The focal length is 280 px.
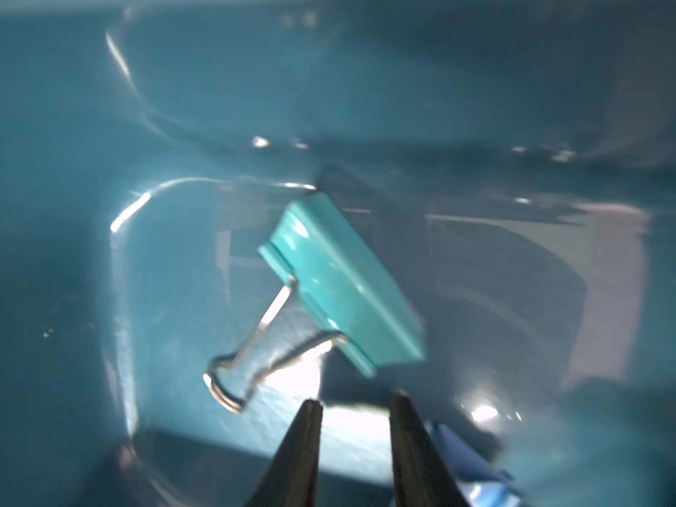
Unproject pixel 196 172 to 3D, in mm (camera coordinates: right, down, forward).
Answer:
(-44, -24, 92)

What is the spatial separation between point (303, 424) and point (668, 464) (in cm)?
11.5

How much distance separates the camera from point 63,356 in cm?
9.7

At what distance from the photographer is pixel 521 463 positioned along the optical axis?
91 millimetres

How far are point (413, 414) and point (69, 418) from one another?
0.11 meters

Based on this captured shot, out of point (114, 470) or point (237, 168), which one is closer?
point (237, 168)

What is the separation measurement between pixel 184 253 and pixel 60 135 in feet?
0.14

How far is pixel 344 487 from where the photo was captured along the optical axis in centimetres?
10.9

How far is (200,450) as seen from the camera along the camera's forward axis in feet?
0.39

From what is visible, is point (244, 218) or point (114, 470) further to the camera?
point (114, 470)

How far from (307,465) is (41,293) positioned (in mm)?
93

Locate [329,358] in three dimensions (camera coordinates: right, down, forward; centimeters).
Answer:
(-0.3, 3.4, 10.0)

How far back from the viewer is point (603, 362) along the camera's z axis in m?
0.08

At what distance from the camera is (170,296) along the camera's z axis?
105 millimetres

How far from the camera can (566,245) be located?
81mm

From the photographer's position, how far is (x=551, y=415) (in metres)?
0.09
